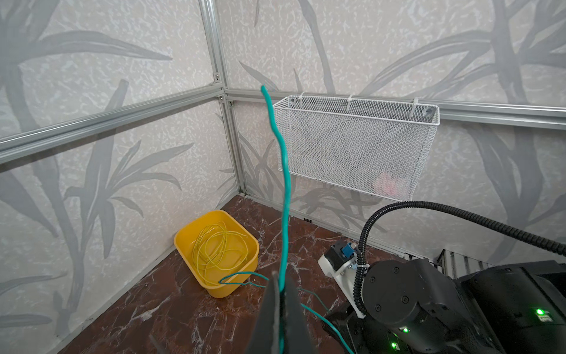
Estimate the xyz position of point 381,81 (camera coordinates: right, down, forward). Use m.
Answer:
(0.229, -0.204, 0.455)

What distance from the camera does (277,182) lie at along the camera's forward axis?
2.563ft

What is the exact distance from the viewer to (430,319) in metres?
0.171

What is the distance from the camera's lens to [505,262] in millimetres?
499

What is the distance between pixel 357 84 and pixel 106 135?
1.961 feet

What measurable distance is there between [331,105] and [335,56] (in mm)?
105

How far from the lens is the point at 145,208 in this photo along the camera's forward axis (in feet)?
1.844

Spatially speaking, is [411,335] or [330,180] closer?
[411,335]

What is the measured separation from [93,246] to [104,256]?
40 mm

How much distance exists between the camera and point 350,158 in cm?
49.4

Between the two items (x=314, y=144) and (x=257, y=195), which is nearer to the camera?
(x=314, y=144)

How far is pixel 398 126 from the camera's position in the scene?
392 millimetres

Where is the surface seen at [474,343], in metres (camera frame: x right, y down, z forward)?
(0.162, 0.132, 0.167)

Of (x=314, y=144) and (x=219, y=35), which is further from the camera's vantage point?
(x=219, y=35)

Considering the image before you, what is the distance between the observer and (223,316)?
1.501 feet

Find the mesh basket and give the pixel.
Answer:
(352, 144)

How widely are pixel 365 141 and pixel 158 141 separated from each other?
0.547m

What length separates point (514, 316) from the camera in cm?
17.0
